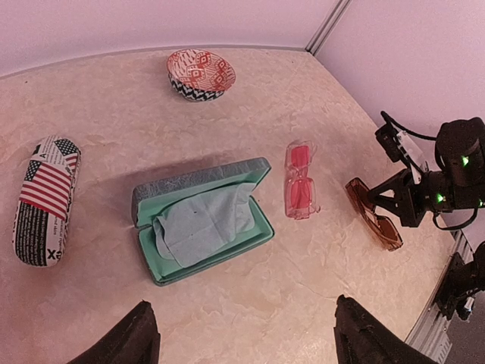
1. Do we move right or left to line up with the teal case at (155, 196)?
I'd say left.
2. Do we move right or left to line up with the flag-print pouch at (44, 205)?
I'd say left.
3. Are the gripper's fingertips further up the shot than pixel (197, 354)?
Yes.
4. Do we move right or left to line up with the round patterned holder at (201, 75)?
I'd say left.
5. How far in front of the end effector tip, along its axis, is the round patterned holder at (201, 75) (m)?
0.437 meters from the fingertips.
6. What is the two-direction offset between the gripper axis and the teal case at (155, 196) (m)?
It's 0.080 meters left and 0.027 meters down in the gripper's frame.
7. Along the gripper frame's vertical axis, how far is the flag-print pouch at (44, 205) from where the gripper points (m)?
It's 0.033 meters down.
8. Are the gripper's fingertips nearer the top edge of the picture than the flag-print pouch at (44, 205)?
No.
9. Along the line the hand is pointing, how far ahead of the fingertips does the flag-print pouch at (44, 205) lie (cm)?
13.0 centimeters along the approach axis.
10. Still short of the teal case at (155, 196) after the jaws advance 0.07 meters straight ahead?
Yes
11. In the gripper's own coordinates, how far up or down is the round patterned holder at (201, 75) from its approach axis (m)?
It's 0.060 meters up.
